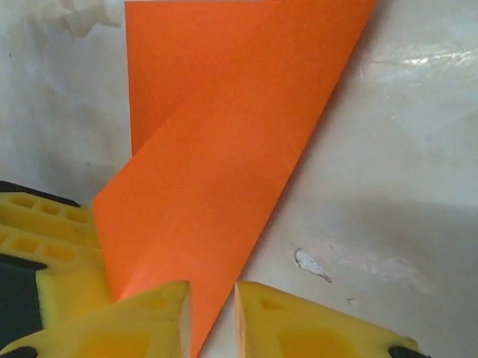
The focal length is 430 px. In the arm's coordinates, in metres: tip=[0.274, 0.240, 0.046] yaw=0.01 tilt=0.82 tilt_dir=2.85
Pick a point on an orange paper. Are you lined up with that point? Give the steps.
Orange paper: at (184, 212)
Going straight down, the gripper lands at: (306, 247)
Error right in the image ≈ -0.032 m
Error up in the image ≈ 0.005 m
Image right, in the arm's axes = (cos(yaw), sin(yaw)) = (cos(0.01), sin(0.01)) = (1.000, 0.010)
Image up, in the arm's axes = (-sin(yaw), cos(yaw)) = (-0.010, 1.000)
Move = error right × image right + error up × image up = -0.032 × (1.000, 0.010) + 0.005 × (-0.010, 1.000) = (-0.032, 0.005) m
New position = tip + move = (0.274, 0.240) + (-0.032, 0.005) = (0.242, 0.245) m
Distance to move = √((-0.032)² + 0.005²) = 0.032 m
Lined up (within 0.02 m)? 0.032 ≥ 0.02, so no
